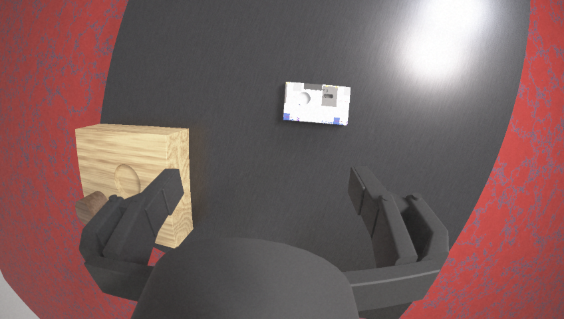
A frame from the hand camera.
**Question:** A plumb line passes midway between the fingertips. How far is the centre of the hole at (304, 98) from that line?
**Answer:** About 2 inches.

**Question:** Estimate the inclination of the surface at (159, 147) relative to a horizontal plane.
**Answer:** About 0°.

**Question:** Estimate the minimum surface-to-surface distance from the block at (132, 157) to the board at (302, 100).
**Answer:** About 5 inches.

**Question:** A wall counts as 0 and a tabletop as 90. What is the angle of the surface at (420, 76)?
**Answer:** About 90°.

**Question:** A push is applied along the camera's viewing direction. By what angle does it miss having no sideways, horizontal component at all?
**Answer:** About 16°.

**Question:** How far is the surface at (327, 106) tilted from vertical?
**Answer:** About 90°.

